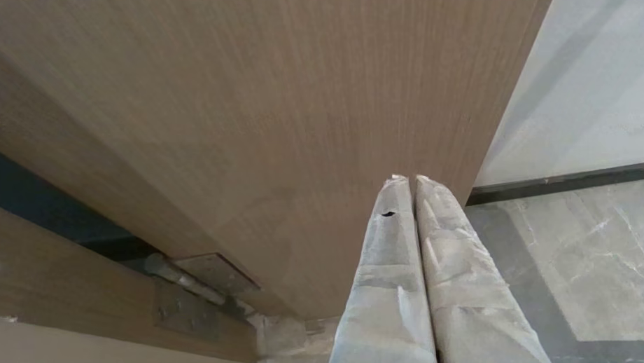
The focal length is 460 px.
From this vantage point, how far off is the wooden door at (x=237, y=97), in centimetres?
approximately 18.8 cm
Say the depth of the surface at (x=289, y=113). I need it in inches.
approximately 7.9 in
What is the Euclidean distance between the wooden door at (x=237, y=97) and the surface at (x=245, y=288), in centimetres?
approximately 36.9 cm
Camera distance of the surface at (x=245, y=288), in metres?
approximately 0.519 m
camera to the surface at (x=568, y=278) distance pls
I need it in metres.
approximately 0.666 m
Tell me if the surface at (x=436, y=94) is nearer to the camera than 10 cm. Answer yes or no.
no
